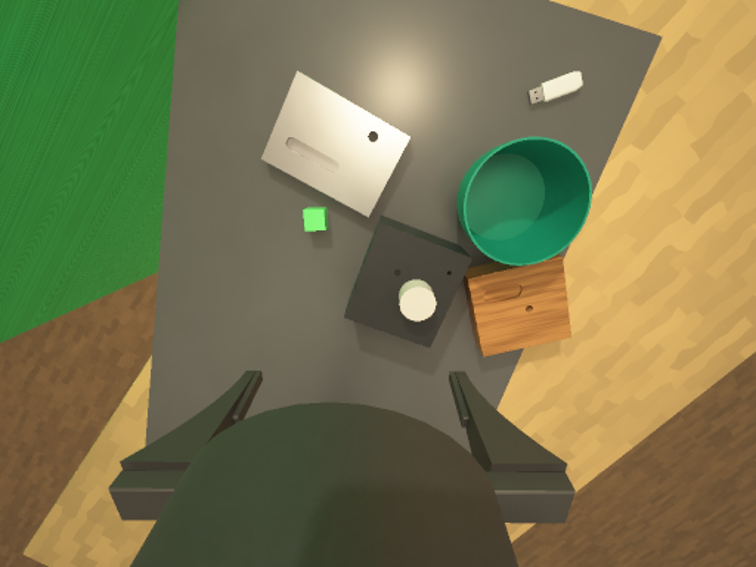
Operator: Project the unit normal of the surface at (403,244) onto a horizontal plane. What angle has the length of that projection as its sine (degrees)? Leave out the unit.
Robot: 0
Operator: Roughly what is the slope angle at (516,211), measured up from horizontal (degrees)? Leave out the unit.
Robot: 0
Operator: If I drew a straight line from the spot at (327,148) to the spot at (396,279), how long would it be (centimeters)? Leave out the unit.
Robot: 13.9
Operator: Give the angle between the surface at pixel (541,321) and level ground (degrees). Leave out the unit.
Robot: 0
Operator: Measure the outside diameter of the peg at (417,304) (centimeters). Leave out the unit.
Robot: 3.2
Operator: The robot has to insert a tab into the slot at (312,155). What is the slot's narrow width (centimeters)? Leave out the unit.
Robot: 1.1
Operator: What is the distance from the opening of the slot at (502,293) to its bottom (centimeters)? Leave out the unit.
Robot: 0.4
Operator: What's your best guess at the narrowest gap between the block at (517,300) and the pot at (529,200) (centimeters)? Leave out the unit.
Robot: 1.6
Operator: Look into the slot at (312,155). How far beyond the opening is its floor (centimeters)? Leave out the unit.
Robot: 0.6
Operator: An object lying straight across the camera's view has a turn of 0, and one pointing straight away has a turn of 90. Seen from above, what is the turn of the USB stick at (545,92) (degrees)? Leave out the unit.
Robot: 19
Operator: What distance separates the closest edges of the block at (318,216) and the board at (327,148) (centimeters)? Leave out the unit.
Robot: 1.3
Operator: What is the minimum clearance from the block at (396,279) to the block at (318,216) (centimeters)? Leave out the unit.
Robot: 4.6
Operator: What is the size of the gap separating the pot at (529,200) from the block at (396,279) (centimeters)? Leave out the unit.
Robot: 1.0
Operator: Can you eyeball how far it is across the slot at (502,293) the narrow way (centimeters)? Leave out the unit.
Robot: 1.6
